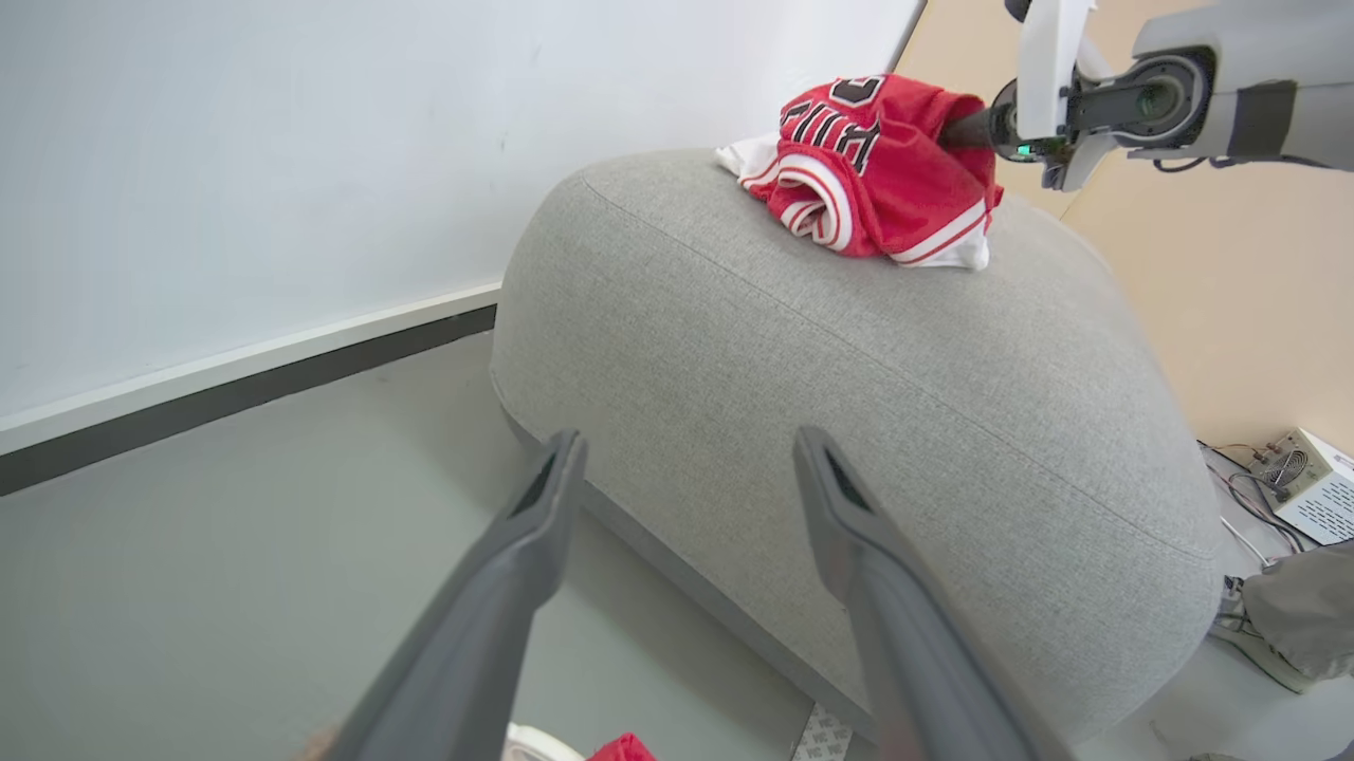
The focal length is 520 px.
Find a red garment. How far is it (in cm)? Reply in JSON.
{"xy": [878, 159], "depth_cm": 33.7}
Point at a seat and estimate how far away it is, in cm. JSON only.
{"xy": [846, 369], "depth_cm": 31.8}
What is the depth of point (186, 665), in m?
0.344
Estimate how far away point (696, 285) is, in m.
0.348
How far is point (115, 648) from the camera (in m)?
0.335
